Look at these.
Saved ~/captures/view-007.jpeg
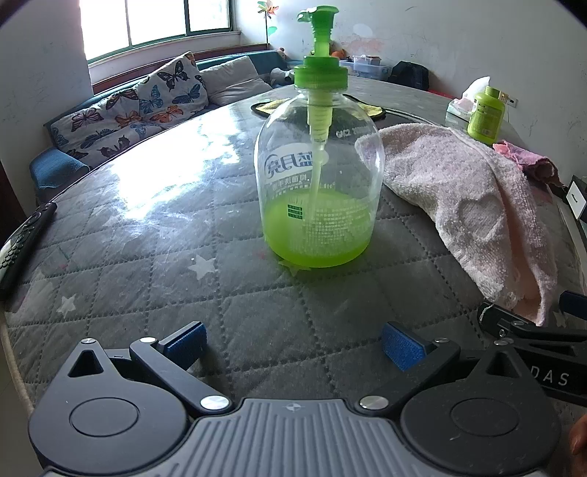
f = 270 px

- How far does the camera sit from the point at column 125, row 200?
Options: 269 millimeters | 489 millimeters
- 269 millimeters
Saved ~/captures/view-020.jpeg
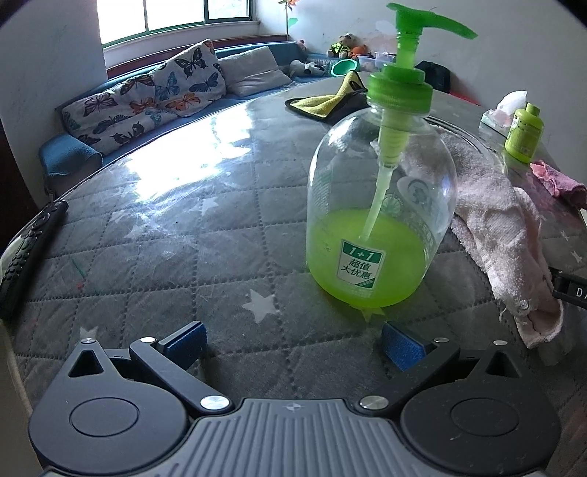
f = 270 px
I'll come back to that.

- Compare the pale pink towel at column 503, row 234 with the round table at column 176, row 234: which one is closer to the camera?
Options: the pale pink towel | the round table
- the pale pink towel
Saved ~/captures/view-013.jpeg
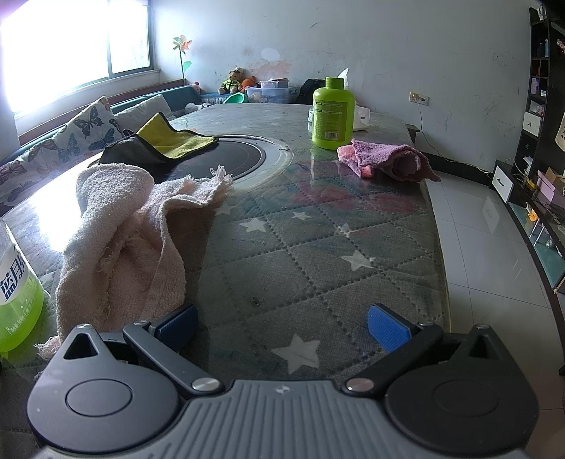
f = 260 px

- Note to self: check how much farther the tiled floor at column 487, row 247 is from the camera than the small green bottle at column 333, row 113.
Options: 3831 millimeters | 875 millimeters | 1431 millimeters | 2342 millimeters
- 875 millimeters
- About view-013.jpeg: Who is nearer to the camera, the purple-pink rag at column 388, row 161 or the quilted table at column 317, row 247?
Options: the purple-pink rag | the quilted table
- the quilted table
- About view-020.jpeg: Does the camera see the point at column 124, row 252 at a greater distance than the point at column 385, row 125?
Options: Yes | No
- Yes
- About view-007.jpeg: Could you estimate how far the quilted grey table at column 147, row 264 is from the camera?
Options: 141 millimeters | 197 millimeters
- 197 millimeters
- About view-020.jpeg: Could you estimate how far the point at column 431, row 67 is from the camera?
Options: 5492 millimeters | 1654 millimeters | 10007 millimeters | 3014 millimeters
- 1654 millimeters
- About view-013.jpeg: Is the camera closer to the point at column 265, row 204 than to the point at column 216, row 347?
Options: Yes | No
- No
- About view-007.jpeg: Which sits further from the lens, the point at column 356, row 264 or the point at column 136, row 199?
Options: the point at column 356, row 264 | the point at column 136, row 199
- the point at column 136, row 199
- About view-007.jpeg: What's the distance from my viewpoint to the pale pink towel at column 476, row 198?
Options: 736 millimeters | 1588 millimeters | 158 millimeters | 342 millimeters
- 158 millimeters
